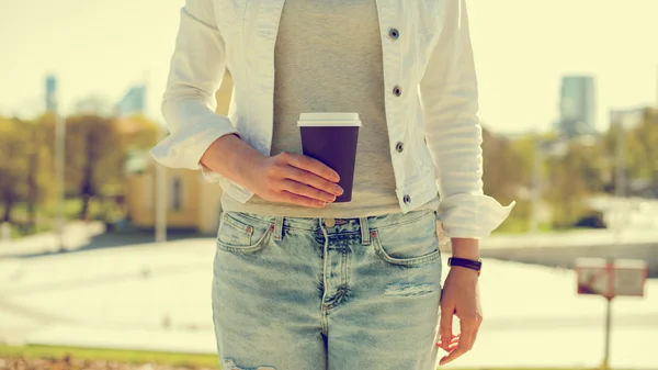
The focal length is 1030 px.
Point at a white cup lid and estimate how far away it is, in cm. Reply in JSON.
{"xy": [328, 120], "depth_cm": 144.3}
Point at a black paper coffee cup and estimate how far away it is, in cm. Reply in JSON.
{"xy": [332, 144], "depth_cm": 144.9}
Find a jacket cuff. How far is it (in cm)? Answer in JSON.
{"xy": [191, 144], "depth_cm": 156.8}
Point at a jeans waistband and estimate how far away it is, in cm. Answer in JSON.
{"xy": [335, 223], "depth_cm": 154.1}
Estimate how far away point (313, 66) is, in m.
1.571
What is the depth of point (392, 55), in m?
1.596
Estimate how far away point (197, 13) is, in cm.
164.2
